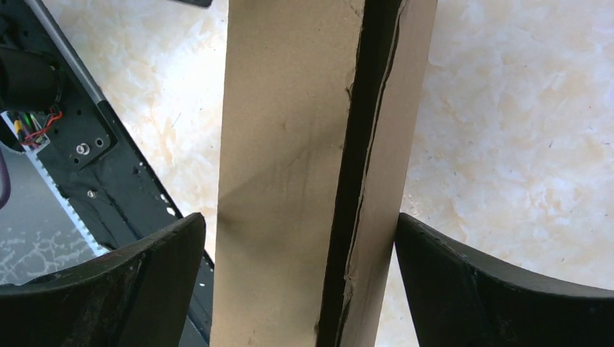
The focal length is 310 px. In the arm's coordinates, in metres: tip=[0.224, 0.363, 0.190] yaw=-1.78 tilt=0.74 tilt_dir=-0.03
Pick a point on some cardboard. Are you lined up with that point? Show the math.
Cardboard: at (323, 95)
Where the gripper would land, going straight down: (298, 218)
Gap right in the image ≈ 0.013 m
Gap up in the image ≈ 0.055 m
Image right, in the arm's axes = (cos(yaw), sin(yaw)) = (cos(-1.78), sin(-1.78)) = (-0.208, -0.978)
Image up, in the arm's axes = (-sin(yaw), cos(yaw)) = (0.978, -0.208)
Move = gap right × image right + gap up × image up = 0.013 × (-0.208, -0.978) + 0.055 × (0.978, -0.208) = (0.051, -0.024) m
New position = tip + move = (0.224, 0.363) + (0.051, -0.024) = (0.275, 0.339) m
Distance to move = √(0.051² + (-0.024)²) = 0.056 m
Lined up (within 0.02 m)? 0.056 ≥ 0.02, so no
